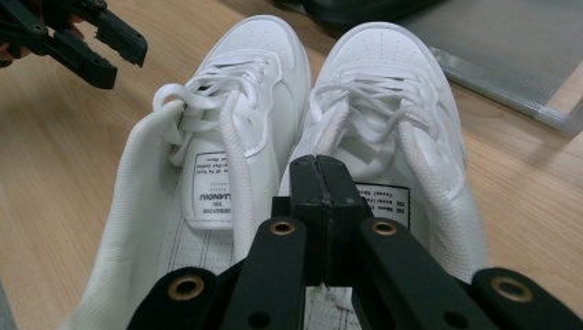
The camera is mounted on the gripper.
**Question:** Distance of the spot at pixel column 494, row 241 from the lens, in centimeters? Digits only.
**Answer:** 18.4

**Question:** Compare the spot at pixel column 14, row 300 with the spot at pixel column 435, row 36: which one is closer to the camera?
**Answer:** spot at pixel column 14, row 300

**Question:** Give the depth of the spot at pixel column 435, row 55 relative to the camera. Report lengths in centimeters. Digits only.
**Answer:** 26.9

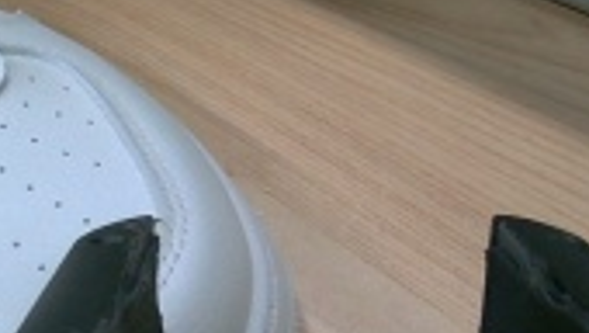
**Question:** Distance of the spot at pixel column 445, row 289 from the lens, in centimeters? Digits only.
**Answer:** 17.8

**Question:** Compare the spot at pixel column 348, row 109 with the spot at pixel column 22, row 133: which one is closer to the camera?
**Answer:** spot at pixel column 22, row 133

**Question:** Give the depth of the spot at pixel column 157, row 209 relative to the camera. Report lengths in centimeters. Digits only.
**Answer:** 12.5

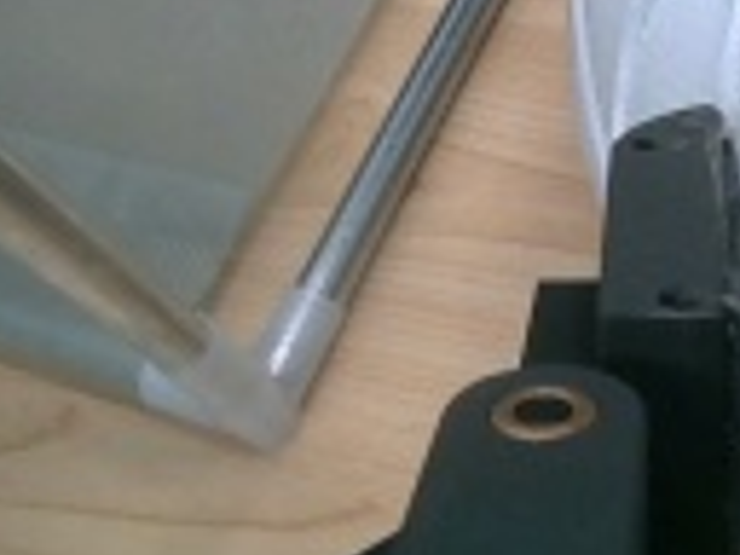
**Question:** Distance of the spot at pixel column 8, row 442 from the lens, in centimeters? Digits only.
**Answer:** 26.6

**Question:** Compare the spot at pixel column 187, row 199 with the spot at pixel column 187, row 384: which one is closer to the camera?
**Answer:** spot at pixel column 187, row 384

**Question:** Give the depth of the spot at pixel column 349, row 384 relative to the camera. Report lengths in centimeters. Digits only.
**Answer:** 24.2

